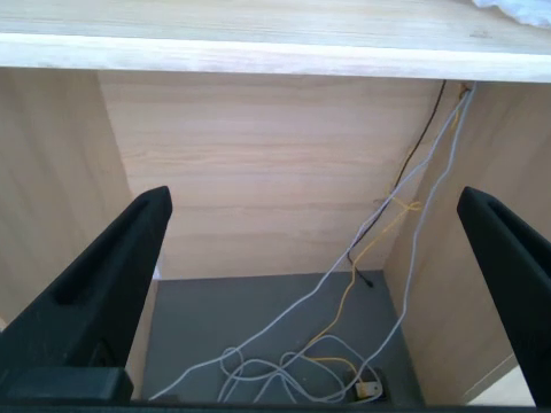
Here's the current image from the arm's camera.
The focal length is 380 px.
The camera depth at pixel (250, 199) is 96 centimetres.
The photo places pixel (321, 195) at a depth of 97 centimetres.
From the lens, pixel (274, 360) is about 102 centimetres away.
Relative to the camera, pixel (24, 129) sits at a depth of 48 centimetres.
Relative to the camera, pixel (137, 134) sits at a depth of 80 centimetres.
